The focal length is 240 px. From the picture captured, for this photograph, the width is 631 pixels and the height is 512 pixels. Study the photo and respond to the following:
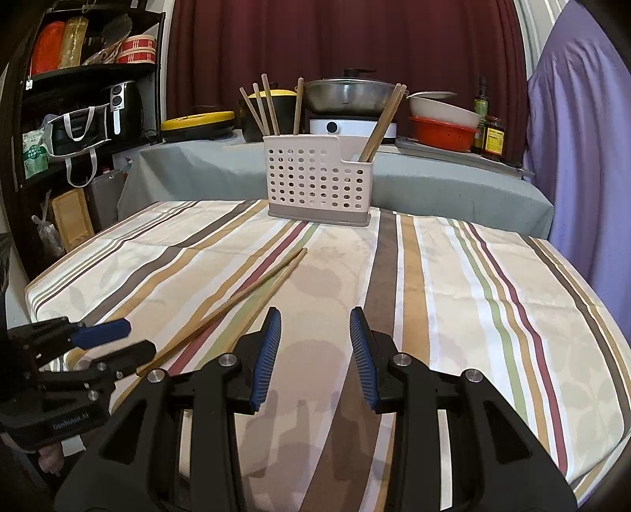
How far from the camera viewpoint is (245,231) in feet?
1.254

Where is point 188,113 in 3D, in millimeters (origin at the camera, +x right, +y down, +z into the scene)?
(-683, -756, 1015)

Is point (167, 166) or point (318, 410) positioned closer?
point (318, 410)

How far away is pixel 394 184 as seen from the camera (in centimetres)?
49.6

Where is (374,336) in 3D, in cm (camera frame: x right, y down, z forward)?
(2.5, 3.5, 9.5)

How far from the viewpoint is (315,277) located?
27.0 centimetres

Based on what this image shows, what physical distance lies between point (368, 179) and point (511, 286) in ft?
0.871

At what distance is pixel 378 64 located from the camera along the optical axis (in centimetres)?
75.5

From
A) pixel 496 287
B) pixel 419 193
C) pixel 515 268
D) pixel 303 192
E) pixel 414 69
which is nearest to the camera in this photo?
pixel 496 287

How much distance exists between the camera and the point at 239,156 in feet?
1.982

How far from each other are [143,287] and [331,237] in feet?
0.890

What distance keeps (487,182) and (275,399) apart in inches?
22.75

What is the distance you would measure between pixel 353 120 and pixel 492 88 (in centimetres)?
67.7

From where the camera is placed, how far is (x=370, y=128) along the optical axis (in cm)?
53.9

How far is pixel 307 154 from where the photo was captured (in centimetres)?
36.2

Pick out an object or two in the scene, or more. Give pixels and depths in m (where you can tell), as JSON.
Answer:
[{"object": "wok", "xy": [347, 95], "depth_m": 0.490}, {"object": "grey-covered counter", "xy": [434, 185], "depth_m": 0.471}, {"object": "purple cover", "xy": [584, 158]}, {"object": "chopsticks", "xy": [237, 299], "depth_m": 0.232}, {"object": "dark shelf", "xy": [79, 99]}]

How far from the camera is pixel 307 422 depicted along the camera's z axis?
0.127 metres

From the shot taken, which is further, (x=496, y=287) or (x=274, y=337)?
(x=496, y=287)
